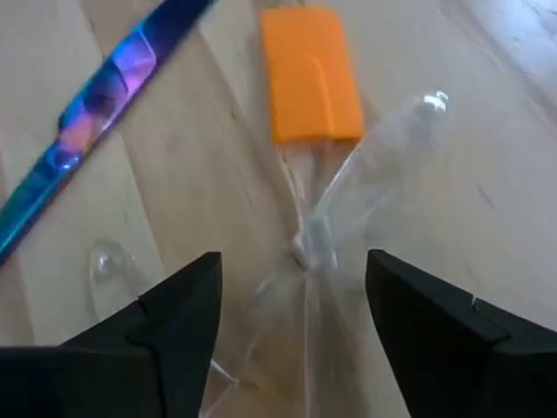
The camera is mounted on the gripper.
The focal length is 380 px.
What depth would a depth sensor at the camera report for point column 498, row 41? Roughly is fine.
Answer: 147 mm
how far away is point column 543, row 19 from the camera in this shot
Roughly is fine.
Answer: 150 mm
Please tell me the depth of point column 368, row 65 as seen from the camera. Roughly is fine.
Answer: 145 mm
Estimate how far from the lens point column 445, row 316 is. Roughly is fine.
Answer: 70 mm
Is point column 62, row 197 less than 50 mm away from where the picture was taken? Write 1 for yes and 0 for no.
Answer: 0
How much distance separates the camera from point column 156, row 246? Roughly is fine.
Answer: 122 mm
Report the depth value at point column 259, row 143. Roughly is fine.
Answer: 134 mm
